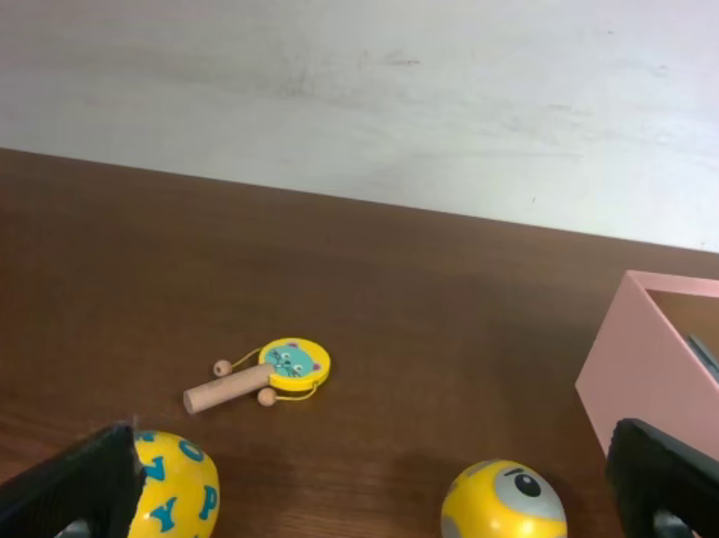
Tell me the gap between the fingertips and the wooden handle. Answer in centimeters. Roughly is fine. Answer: Roughly 24 centimeters.
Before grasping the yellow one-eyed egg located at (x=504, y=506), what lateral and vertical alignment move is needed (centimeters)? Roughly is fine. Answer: Translate 6 centimeters right and 11 centimeters down.
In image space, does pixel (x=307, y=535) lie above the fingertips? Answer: No.
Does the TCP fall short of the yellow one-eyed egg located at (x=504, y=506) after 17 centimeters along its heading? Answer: no
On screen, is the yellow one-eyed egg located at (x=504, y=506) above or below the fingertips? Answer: In the image, the yellow one-eyed egg located at (x=504, y=506) is below the fingertips.
